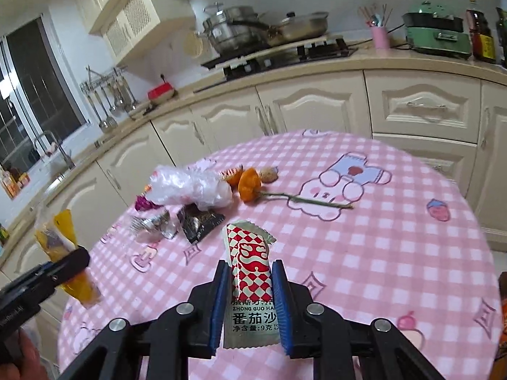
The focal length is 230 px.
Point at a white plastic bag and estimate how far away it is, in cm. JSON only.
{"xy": [191, 187], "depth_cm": 25.5}
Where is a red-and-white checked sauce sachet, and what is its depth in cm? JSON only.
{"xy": [250, 277], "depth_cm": 11.3}
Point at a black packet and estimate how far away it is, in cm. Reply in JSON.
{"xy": [199, 221], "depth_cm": 26.8}
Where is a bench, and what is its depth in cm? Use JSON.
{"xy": [394, 259], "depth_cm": 15.5}
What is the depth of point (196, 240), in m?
0.260
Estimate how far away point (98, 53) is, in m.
1.186
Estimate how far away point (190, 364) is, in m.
0.146
